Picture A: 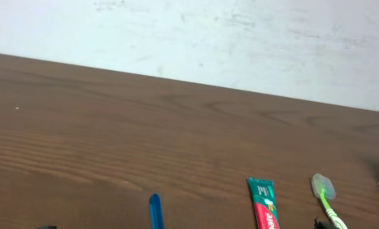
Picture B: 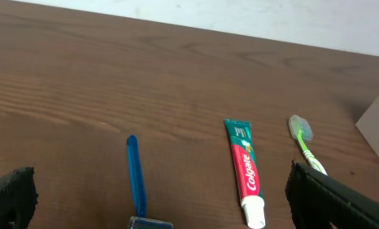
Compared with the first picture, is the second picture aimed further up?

no

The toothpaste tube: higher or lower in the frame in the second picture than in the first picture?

higher

